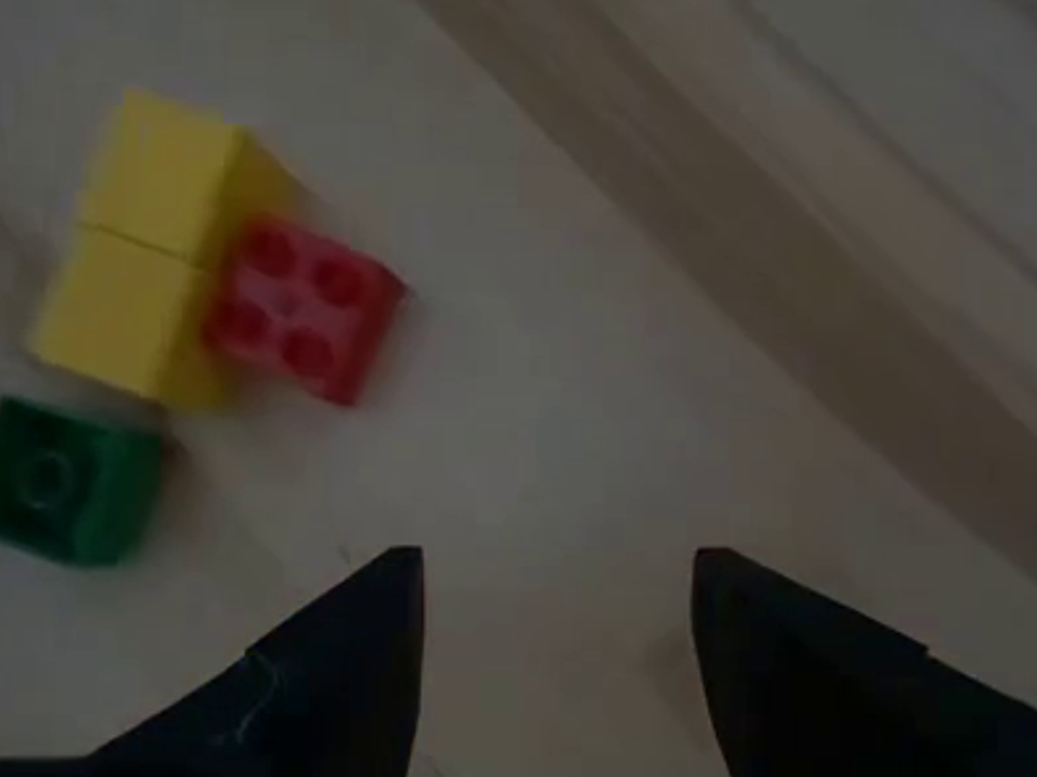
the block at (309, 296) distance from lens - 18.0 cm
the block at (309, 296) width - 3.6 cm
